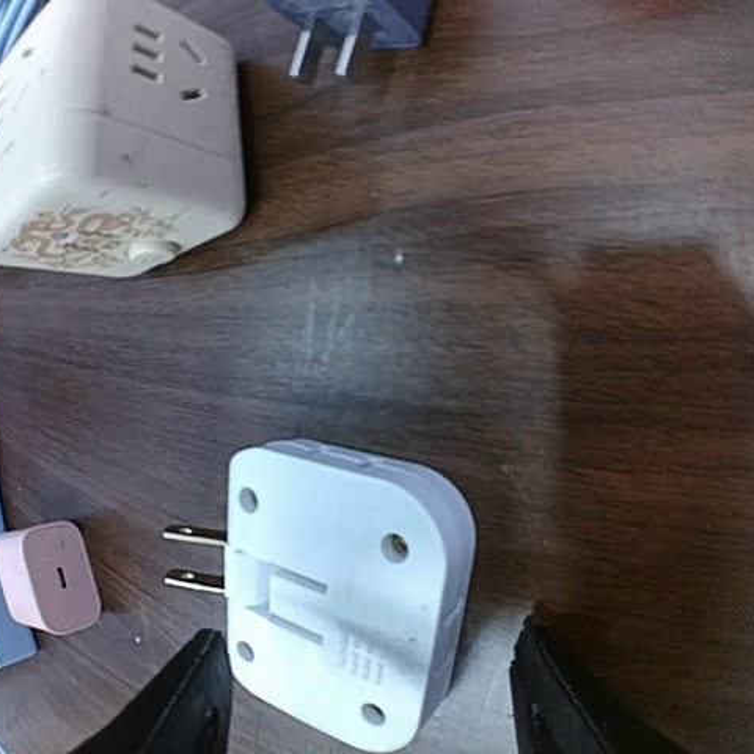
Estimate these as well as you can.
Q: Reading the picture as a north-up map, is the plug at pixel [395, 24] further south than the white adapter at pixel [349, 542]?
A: no
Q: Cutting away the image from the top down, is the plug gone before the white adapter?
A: yes
